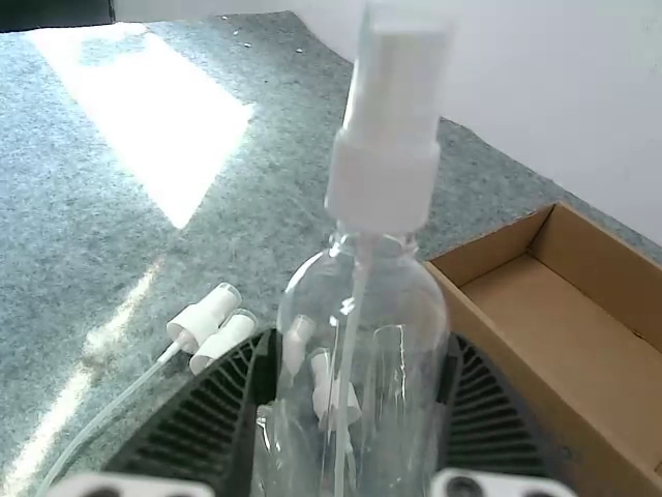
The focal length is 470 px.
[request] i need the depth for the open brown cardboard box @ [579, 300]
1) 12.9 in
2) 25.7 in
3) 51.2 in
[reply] 1
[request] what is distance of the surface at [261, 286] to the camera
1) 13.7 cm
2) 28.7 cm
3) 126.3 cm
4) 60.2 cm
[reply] 2
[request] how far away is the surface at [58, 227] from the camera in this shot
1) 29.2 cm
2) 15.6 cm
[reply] 1
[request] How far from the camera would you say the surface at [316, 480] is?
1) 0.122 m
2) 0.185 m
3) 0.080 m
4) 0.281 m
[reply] 1
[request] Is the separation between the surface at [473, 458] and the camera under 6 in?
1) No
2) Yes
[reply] 2
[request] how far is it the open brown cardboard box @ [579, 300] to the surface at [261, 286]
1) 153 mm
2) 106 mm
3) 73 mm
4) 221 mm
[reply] 4
